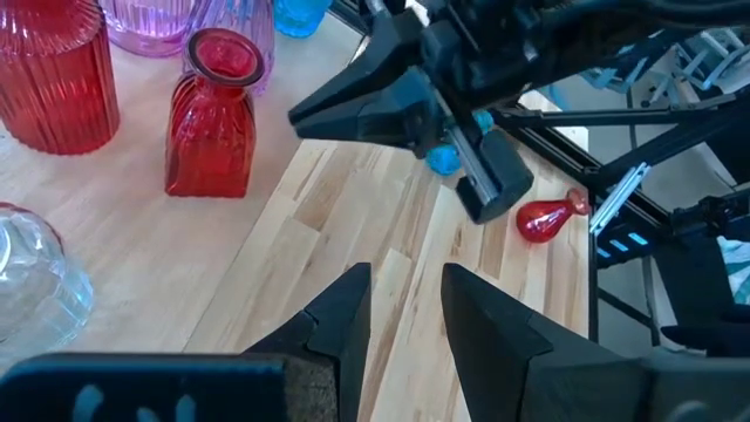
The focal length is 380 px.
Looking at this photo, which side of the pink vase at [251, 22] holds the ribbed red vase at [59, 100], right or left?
left
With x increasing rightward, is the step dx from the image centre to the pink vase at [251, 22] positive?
no
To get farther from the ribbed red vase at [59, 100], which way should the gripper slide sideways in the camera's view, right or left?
right
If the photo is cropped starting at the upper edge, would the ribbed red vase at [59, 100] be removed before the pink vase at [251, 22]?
no
